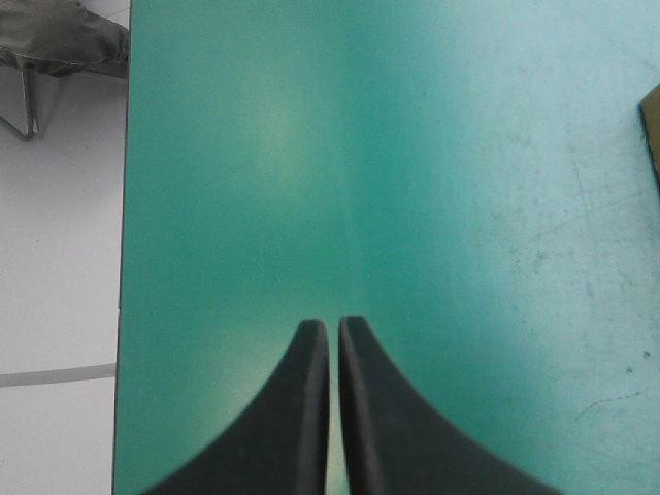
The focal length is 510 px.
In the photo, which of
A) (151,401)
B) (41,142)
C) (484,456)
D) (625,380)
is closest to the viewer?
(484,456)

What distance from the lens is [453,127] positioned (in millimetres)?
363

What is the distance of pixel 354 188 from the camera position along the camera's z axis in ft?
1.229

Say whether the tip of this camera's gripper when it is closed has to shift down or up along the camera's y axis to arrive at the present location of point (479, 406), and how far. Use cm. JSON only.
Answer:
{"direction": "down", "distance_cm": 8.4}

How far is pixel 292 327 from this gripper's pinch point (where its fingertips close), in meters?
0.253

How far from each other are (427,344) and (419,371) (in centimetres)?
1.8

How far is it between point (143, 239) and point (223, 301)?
9.0 centimetres

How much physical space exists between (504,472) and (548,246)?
0.294 metres

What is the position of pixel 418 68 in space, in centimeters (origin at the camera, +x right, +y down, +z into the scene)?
(6.8, -11.4, 37.9)

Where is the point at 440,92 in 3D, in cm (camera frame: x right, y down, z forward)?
(8.3, -9.4, 37.0)

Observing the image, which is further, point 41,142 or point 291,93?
point 41,142

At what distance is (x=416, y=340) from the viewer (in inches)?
13.40

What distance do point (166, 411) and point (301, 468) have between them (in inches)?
14.10

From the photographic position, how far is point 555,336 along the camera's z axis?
31.7 cm

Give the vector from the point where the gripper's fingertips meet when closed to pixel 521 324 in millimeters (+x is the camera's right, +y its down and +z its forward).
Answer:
(122, 33, 204)

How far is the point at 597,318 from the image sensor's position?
31.2 cm

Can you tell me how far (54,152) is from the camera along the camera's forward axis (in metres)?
1.296

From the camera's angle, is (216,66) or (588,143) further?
(216,66)

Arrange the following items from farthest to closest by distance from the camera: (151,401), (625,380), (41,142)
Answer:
(41,142)
(151,401)
(625,380)

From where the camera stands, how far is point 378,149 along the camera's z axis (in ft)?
1.231

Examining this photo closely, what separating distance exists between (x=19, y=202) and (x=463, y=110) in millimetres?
1269

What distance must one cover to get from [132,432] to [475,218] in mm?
299

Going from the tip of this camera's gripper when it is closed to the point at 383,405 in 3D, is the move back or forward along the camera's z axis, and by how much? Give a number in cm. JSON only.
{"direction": "back", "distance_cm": 4.0}

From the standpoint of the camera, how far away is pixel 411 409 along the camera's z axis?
0.257 feet

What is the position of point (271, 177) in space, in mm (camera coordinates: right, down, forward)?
(-42, -34, 396)

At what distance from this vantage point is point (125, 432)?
1.283 ft

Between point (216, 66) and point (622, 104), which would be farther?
point (216, 66)
